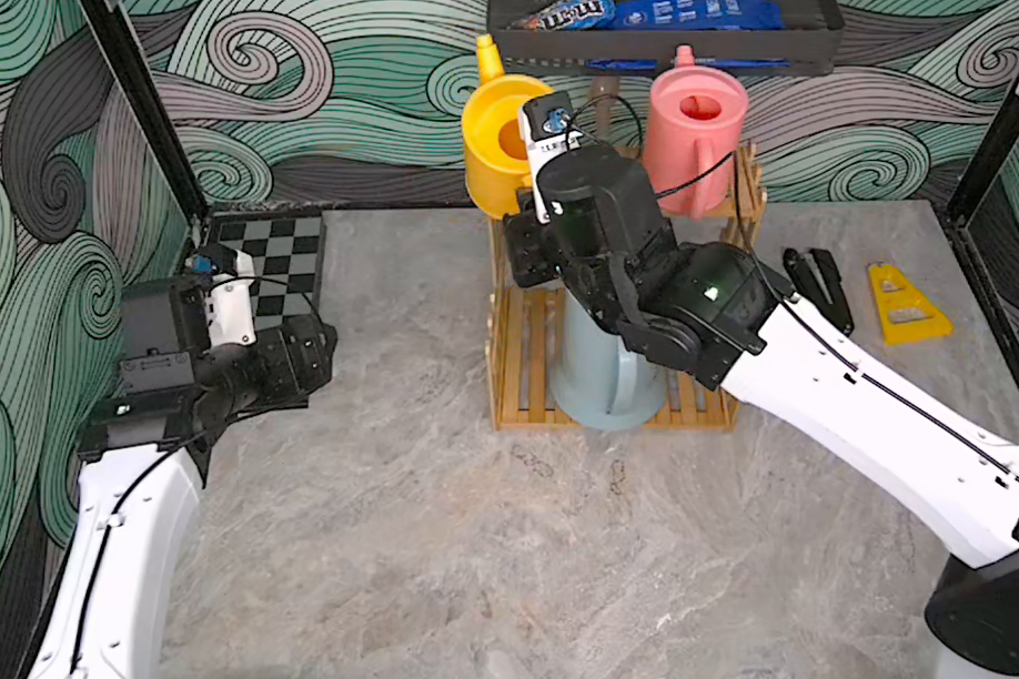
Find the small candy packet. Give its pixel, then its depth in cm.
(586, 10), 93.4 cm
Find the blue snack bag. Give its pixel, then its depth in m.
(665, 10), 0.943 m
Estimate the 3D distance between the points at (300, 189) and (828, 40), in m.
0.795
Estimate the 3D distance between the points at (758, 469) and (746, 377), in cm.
51.2
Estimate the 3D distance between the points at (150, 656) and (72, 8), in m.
0.820
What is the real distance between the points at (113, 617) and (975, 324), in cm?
106.5
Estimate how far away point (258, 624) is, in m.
0.846
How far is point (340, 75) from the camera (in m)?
1.109
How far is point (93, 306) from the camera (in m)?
1.007
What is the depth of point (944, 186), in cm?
125.6
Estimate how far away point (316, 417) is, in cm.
100.2
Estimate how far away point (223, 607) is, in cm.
85.9
